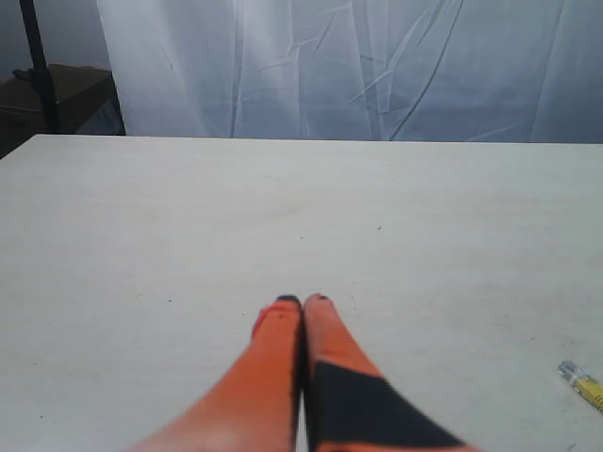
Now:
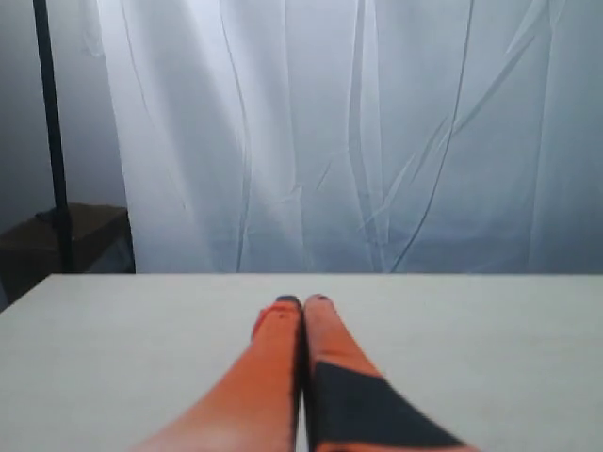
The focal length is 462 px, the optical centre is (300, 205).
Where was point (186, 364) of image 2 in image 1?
[181, 222]
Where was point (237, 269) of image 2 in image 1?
[231, 135]
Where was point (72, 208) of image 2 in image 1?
[52, 69]
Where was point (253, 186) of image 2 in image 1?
[247, 46]
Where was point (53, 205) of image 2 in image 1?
[30, 65]
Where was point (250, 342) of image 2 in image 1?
[245, 203]
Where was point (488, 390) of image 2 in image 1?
[480, 248]
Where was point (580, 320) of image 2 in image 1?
[579, 187]
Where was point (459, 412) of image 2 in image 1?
[450, 268]
